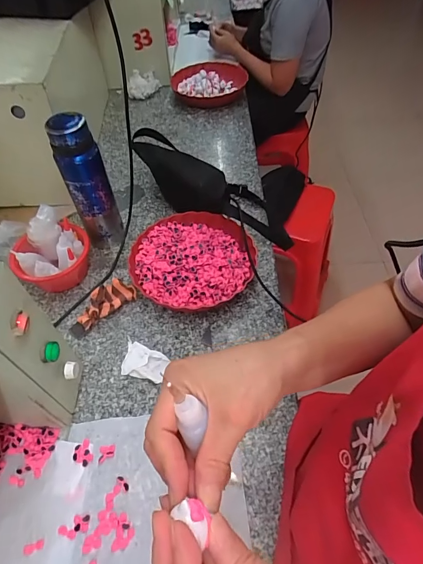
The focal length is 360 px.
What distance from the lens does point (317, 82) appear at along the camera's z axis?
4.512ft

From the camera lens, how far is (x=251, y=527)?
0.478m

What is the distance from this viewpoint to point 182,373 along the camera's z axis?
235 millimetres

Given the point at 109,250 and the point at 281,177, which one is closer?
the point at 109,250

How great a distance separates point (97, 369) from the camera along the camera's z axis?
62.5 cm

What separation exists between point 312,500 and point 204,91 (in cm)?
114.1

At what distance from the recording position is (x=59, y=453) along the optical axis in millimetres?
524

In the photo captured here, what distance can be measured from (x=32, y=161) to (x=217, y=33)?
0.844 m

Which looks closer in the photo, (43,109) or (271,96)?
(43,109)

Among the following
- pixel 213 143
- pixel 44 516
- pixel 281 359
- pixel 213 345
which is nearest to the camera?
pixel 281 359

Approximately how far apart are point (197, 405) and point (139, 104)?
1165 millimetres

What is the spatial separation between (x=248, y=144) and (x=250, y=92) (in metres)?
0.381

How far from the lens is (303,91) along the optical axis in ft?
4.342

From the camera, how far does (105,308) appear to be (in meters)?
0.676

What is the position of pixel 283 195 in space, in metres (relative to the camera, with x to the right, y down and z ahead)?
(0.217, -0.261, 1.109)

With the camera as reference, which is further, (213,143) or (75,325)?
(213,143)

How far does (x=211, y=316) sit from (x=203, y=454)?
18.29 inches

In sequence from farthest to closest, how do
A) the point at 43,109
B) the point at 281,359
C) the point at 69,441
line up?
the point at 43,109 > the point at 69,441 > the point at 281,359

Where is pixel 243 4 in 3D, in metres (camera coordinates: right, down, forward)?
(0.187, -1.628, 2.151)

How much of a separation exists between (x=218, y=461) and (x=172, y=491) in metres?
0.031

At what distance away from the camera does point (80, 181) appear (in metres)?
0.657

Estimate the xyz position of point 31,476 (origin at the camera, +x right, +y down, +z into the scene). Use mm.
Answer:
(-255, 275, 505)

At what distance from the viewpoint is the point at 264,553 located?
461 millimetres
